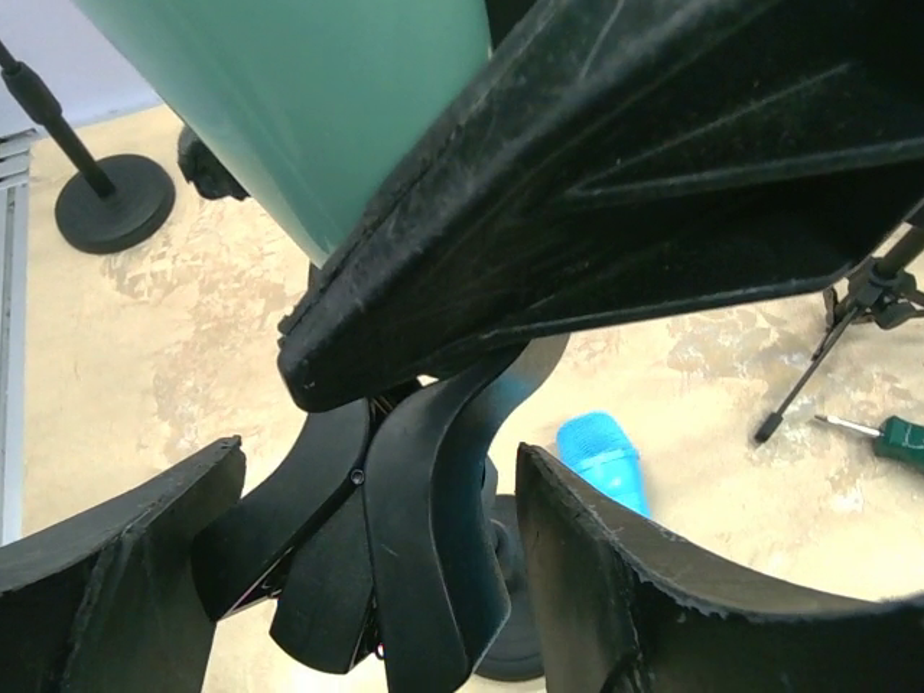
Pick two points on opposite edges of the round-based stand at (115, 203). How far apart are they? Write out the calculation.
Real span ~ 10.6 cm
Edges: (64, 235), (166, 173)
Span in pixels = sqrt((166 - 64)**2 + (235 - 173)**2) = 119 px
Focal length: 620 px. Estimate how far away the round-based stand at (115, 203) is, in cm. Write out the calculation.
Distance from the camera = focal length * real span / span in pixels = 620 * 10.6 / 119 = 55.2 cm
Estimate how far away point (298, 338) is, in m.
0.08
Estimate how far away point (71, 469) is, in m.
0.46
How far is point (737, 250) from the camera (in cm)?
8.3
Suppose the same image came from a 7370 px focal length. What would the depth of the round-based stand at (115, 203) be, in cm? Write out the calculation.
Distance from the camera = focal length * real span / span in pixels = 7370 * 10.6 / 119 = 656.5 cm
